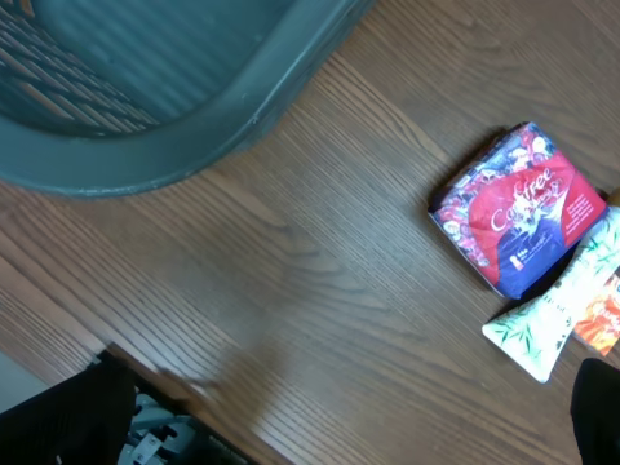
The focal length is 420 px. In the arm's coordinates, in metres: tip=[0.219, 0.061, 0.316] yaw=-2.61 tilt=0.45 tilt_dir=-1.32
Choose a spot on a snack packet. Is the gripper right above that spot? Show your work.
Snack packet: at (619, 302)
Spot straight below the gripper: (301, 258)
Error right in the image ≈ 0.322 m
Error up in the image ≈ -0.043 m
Image right, in the arm's axes = (cos(yaw), sin(yaw)) = (cos(-2.61), sin(-2.61)) = (-0.862, -0.507)
Image up, in the arm's axes = (-sin(yaw), cos(yaw)) = (0.507, -0.862)
Move = error right · image right + error up · image up = 0.322 · (-0.862, -0.507) + (-0.043) · (0.507, -0.862) = (-0.299, -0.126) m
Goal = tip + move = (0.219, 0.061) + (-0.299, -0.126) = (-0.080, -0.065) m
Distance to move = √((-0.299)² + (-0.126)²) = 0.324 m
Lined up (within 0.02 m)? 0.324 ≥ 0.02, so no
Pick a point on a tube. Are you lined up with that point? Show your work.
Tube: at (530, 331)
Spot straight below the gripper: (301, 258)
Error right in the image ≈ 0.218 m
Error up in the image ≈ -0.067 m
Image right, in the arm's axes = (cos(yaw), sin(yaw)) = (cos(-2.61), sin(-2.61)) = (-0.862, -0.507)
Image up, in the arm's axes = (-sin(yaw), cos(yaw)) = (0.507, -0.862)
Move = error right · image right + error up · image up = 0.218 · (-0.862, -0.507) + (-0.067) · (0.507, -0.862) = (-0.222, -0.053) m
Goal = tip + move = (0.219, 0.061) + (-0.222, -0.053) = (-0.003, 0.008) m
Distance to move = √((-0.222)² + (-0.053)²) = 0.228 m
Lined up (within 0.02 m)? 0.228 ≥ 0.02, so no
